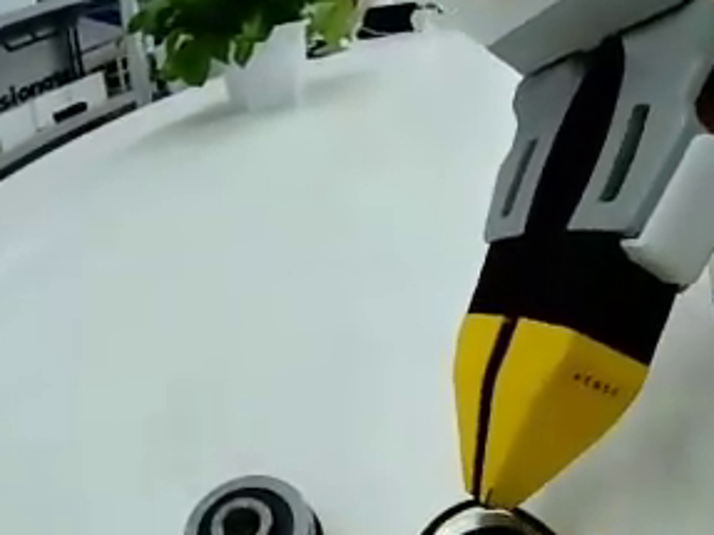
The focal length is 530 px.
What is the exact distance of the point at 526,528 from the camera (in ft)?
0.41

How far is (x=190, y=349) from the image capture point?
0.853ft

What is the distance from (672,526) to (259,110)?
0.80 meters

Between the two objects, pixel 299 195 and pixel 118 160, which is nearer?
pixel 299 195

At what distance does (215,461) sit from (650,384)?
0.17 meters

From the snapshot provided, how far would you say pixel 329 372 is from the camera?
225mm

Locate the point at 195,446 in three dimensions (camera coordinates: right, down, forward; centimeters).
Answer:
(-6.9, 6.9, 19.9)

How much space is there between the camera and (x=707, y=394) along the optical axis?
0.17 m

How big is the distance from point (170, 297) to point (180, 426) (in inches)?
4.70

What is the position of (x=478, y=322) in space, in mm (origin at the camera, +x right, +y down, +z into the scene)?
(32, 15, 137)

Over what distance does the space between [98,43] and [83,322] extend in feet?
9.56

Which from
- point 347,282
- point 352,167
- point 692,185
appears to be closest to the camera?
point 692,185

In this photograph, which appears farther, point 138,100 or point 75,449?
point 138,100

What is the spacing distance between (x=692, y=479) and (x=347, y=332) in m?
0.16

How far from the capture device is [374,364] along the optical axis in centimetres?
22.3

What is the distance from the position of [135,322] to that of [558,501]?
251 millimetres

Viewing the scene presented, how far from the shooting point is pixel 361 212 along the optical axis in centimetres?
36.8

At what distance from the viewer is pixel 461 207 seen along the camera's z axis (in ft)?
1.15

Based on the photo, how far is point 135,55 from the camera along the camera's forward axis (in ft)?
7.60

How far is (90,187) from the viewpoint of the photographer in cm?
61.7

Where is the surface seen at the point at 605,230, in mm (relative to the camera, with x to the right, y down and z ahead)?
(51, -9, 101)

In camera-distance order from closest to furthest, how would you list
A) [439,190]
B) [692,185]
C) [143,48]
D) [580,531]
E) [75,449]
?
[692,185]
[580,531]
[75,449]
[439,190]
[143,48]

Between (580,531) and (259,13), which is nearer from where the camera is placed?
(580,531)
